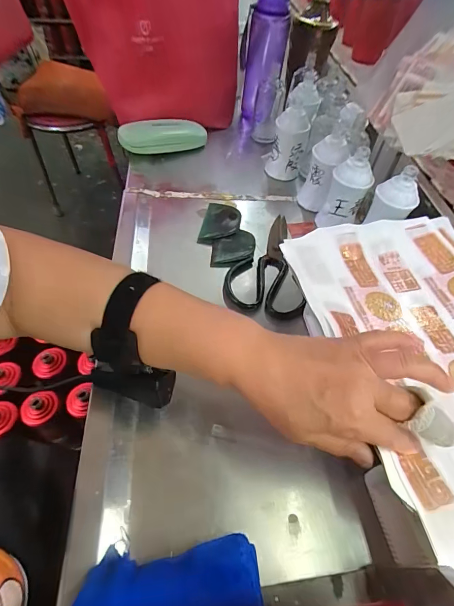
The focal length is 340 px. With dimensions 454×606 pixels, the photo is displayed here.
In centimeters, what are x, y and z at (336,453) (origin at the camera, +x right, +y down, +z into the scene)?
(8.1, 11.2, 24.6)

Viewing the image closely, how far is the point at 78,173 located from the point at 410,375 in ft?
5.713

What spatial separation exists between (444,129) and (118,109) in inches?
24.33

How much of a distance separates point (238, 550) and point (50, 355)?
69.7 cm

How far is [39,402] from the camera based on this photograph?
72.1cm

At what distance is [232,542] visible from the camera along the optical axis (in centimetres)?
24.0

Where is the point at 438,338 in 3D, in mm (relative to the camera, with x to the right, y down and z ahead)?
(214, 36, 339)

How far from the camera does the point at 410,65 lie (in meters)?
0.344

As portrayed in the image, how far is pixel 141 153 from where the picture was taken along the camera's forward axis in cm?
58.3

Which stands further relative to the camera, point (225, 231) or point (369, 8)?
point (369, 8)

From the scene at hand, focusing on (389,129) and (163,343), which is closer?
(163,343)

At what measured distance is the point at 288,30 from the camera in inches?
25.00

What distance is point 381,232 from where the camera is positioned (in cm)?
41.9

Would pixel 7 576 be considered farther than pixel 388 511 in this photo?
No

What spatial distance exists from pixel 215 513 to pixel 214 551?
0.119 feet

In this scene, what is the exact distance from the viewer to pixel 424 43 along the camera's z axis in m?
0.343

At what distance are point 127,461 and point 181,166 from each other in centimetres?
48.9

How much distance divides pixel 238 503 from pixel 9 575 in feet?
0.544

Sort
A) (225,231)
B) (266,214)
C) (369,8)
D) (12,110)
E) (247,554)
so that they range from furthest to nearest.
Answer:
(12,110)
(369,8)
(266,214)
(225,231)
(247,554)

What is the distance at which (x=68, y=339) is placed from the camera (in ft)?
0.873

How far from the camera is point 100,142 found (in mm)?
1637

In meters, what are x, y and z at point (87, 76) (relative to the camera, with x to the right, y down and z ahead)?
(-0.483, -0.780, 1.190)

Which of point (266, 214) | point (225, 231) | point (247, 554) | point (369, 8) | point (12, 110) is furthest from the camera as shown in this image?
point (12, 110)
